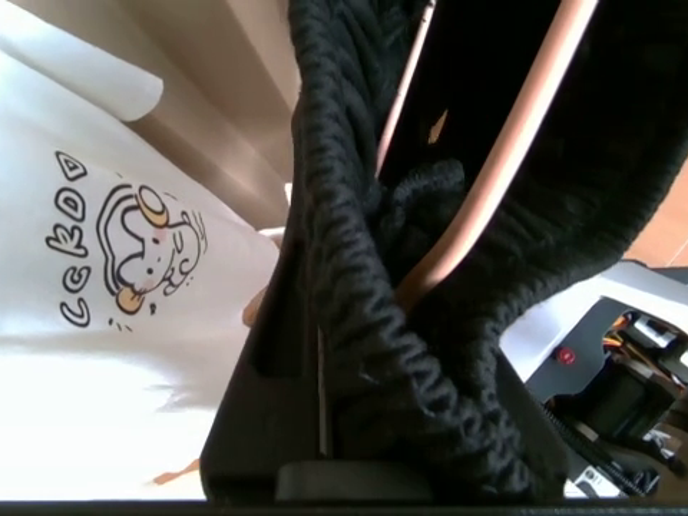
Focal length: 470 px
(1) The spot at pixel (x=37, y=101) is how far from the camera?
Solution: Approx. 42.3 centimetres
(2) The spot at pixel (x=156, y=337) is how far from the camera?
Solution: Approx. 53.7 centimetres
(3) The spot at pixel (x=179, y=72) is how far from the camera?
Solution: Approx. 71.3 centimetres
